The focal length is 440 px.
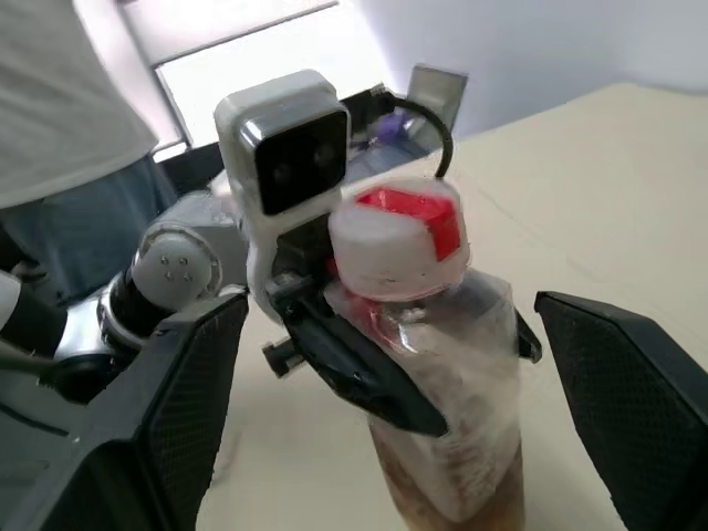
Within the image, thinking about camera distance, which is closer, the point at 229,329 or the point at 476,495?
the point at 229,329

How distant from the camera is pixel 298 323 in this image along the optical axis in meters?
0.153

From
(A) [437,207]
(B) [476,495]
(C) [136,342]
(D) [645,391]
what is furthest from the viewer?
(C) [136,342]

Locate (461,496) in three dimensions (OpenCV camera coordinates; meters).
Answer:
(0.038, 0.076, 0.144)

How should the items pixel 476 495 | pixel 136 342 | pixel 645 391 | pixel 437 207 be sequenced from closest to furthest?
pixel 645 391, pixel 437 207, pixel 476 495, pixel 136 342

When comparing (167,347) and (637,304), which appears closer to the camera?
(167,347)

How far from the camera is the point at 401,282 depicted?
4.15 inches

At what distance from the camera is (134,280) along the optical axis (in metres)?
0.261

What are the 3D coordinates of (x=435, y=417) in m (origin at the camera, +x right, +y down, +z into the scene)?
(0.023, 0.039, 0.112)

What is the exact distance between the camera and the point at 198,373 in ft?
0.244

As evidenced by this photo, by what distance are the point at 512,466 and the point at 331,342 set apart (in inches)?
3.22

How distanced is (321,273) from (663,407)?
0.401 feet

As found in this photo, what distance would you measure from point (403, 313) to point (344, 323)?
0.025 m

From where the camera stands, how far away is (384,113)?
18.0cm

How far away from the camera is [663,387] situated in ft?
0.210

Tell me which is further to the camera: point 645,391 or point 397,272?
point 397,272

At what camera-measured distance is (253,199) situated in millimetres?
162

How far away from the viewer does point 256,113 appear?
14.6 centimetres

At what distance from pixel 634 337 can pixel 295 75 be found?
0.138 metres

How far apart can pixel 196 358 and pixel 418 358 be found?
58 mm

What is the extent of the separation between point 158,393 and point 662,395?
0.245 ft

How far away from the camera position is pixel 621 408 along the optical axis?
7.4 cm

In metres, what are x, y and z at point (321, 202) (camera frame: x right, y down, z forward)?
(-0.010, -0.026, 0.174)
